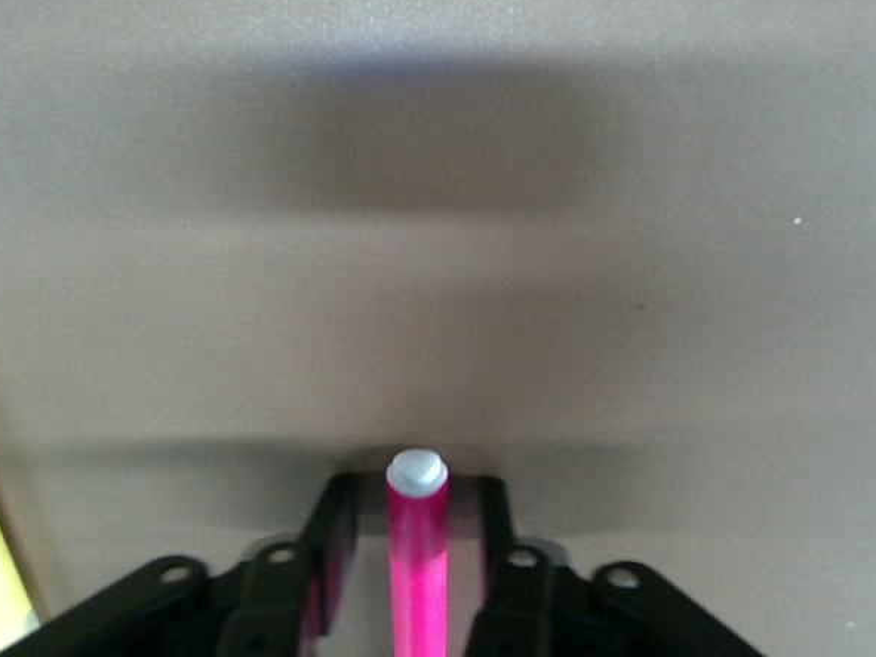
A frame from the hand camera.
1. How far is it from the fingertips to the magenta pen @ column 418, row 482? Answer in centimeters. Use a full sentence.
The gap between the jaw tips and the magenta pen @ column 418, row 482 is about 2.8 centimeters.
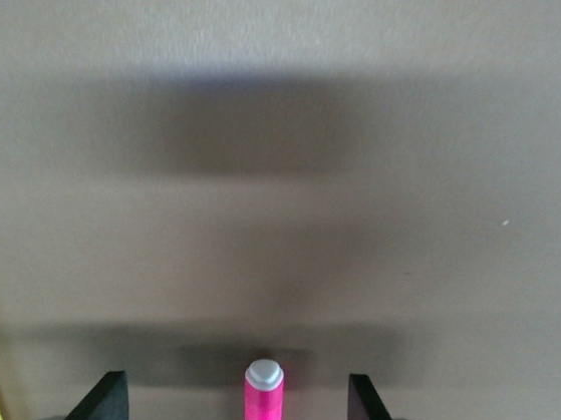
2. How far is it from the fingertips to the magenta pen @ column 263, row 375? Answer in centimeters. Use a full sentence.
The gap between the jaw tips and the magenta pen @ column 263, row 375 is about 1.3 centimeters.
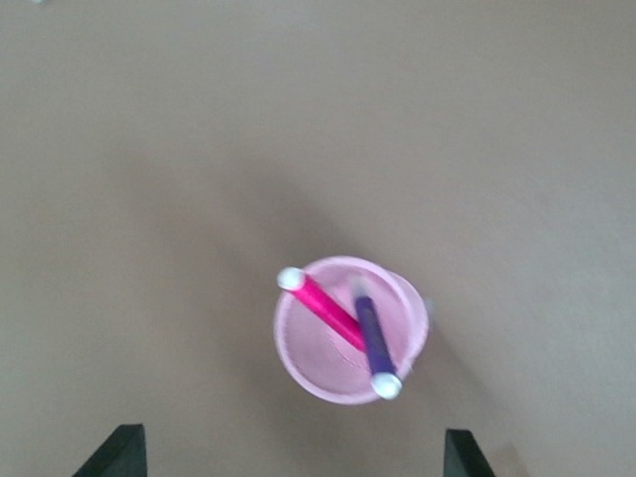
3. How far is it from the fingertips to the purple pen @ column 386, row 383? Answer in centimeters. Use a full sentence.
The gap between the jaw tips and the purple pen @ column 386, row 383 is about 12.5 centimeters.
